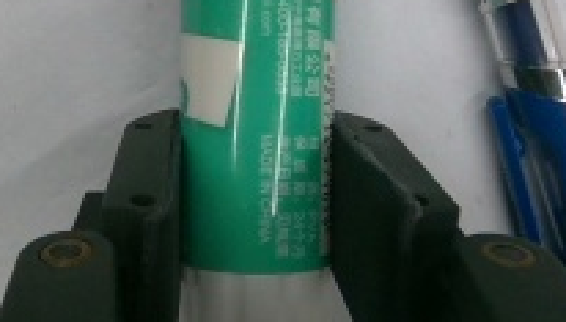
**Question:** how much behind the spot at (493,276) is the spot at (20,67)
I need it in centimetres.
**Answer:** The depth gap between the spot at (493,276) and the farther spot at (20,67) is 3.9cm.

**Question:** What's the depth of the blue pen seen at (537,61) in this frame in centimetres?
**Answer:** The range from the camera to the blue pen seen at (537,61) is 10.7cm.

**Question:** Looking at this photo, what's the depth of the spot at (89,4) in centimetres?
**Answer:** The spot at (89,4) is at a depth of 10.7cm.

